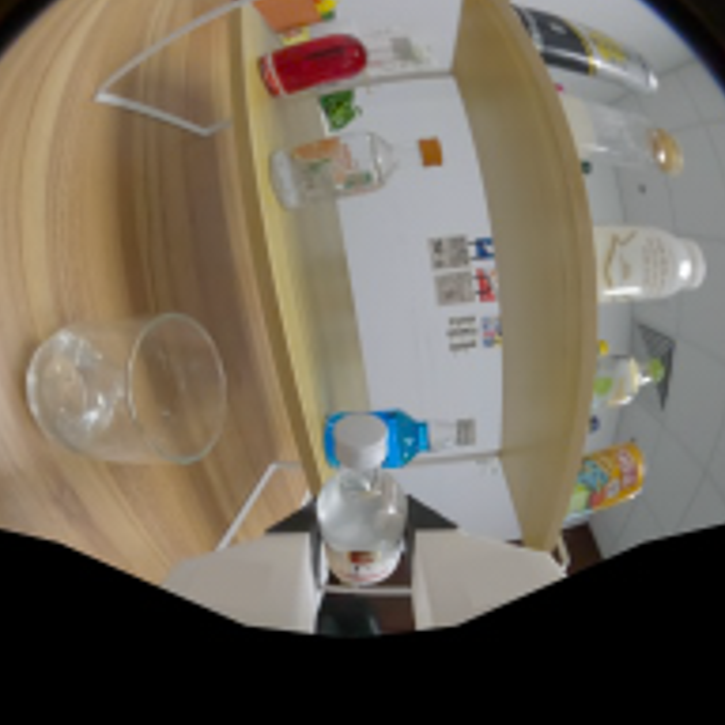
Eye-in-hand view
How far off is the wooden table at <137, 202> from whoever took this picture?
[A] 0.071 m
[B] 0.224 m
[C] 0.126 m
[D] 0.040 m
B
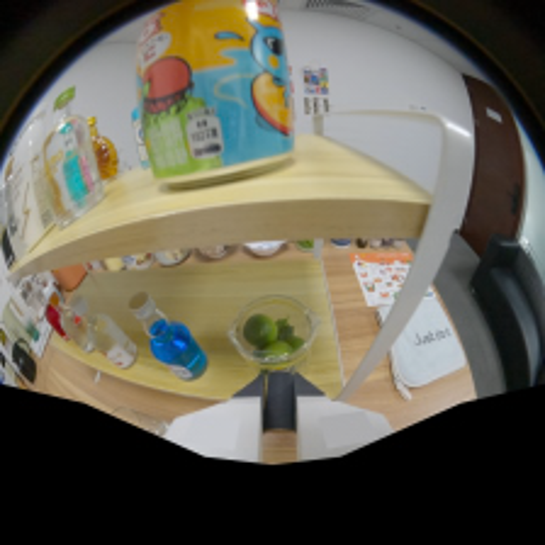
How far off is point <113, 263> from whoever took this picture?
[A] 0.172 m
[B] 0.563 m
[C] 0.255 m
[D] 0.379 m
B
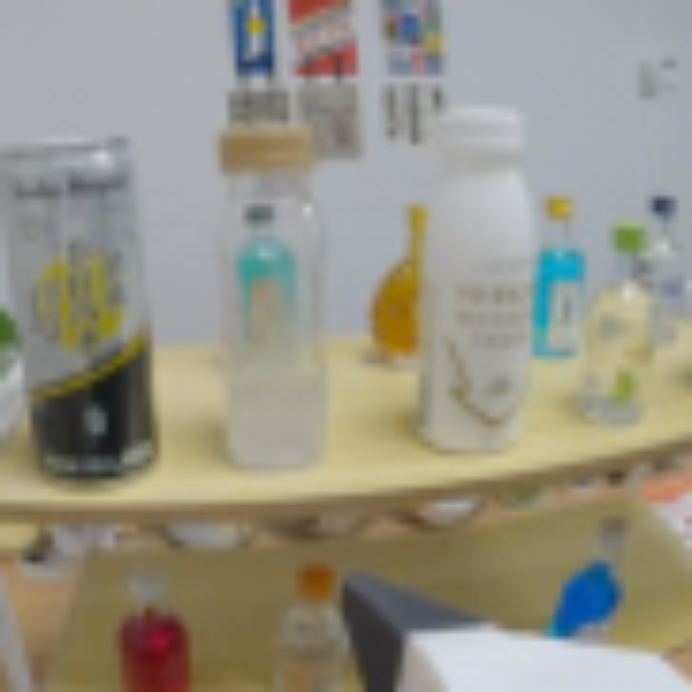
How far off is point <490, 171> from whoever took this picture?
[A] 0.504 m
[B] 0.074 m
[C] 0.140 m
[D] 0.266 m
D
